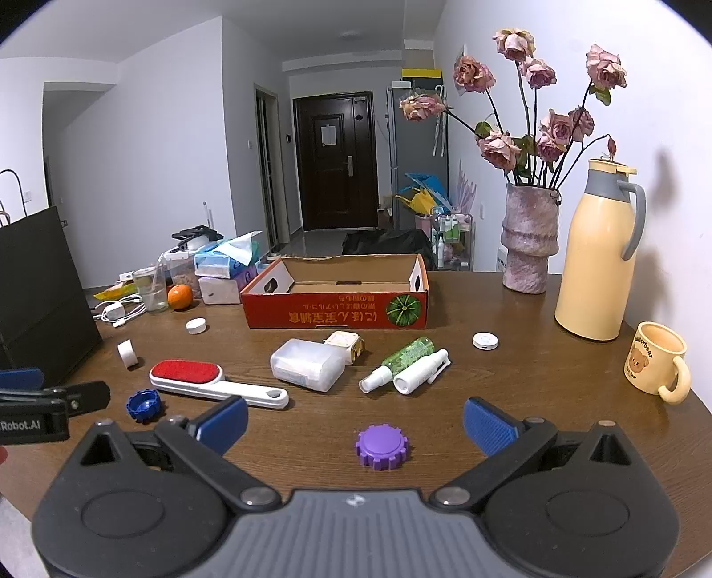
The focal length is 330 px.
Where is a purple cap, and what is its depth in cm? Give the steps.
Location: (382, 446)
Opposite edges: (355, 449), (409, 444)
Apparent size = sqrt((409 - 355)^2 + (449 - 444)^2) = 54 px
Actual size ≈ 5.5 cm
Distance from the camera = focal length * actual size / apparent size = 330 * 5.5 / 54 = 33.6 cm
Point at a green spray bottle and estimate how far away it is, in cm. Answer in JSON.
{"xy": [401, 361], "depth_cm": 42.7}
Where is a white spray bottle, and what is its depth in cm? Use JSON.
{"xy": [421, 377], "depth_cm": 40.8}
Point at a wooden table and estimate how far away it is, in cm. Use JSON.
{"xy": [556, 369], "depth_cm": 42.4}
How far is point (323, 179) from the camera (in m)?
4.579
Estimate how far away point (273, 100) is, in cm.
346.3
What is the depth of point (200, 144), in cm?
242.7
